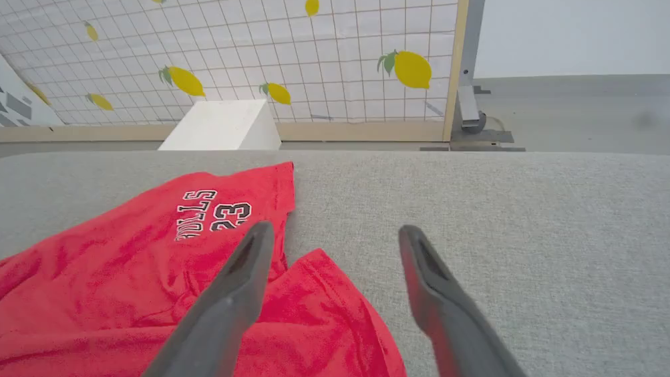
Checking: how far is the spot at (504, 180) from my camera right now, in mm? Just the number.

287

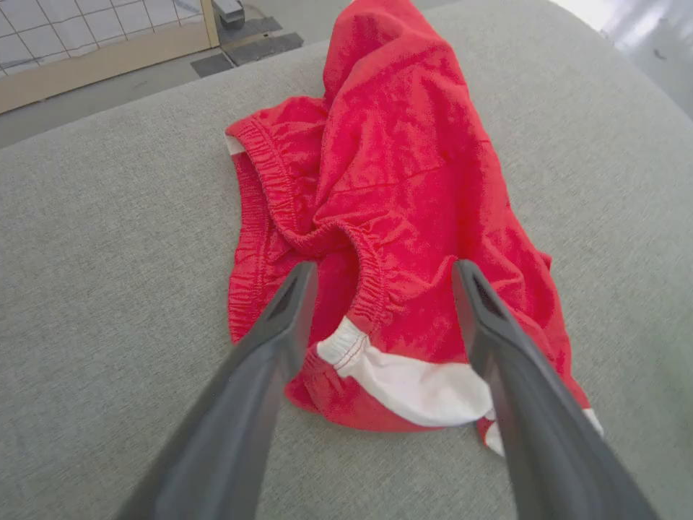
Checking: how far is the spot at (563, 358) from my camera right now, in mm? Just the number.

208

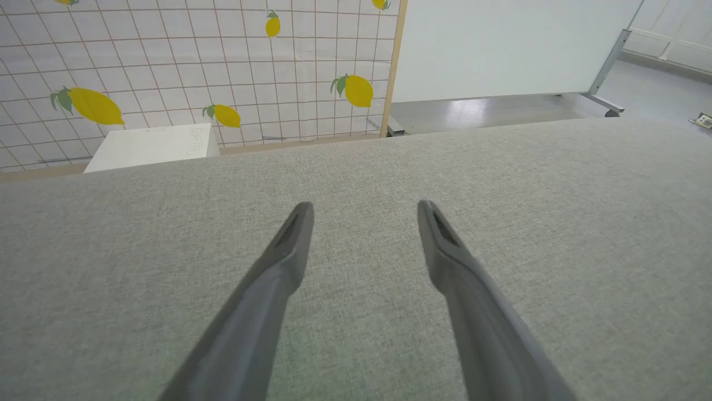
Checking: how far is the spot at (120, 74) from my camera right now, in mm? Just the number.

538

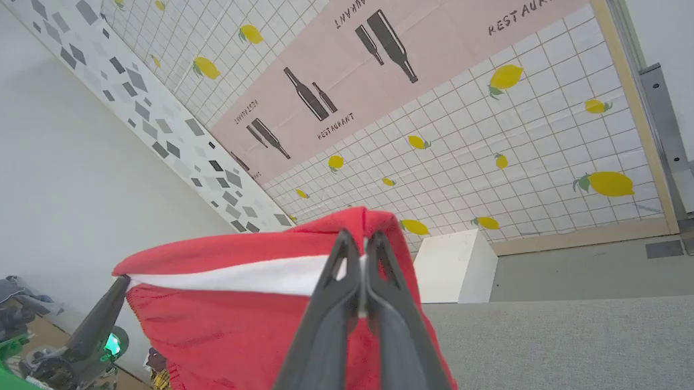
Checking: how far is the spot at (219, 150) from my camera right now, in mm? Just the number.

1440

